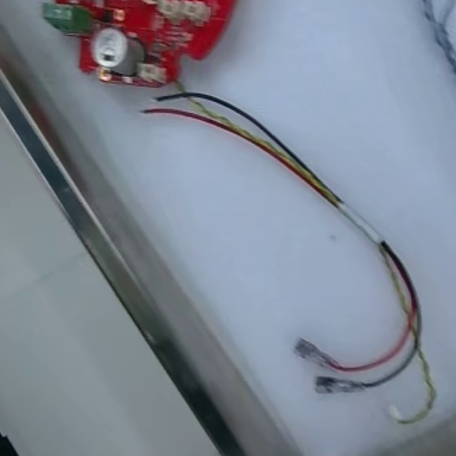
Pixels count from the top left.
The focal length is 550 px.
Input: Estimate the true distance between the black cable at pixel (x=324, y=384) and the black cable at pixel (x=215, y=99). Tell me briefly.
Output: ~14.0 cm
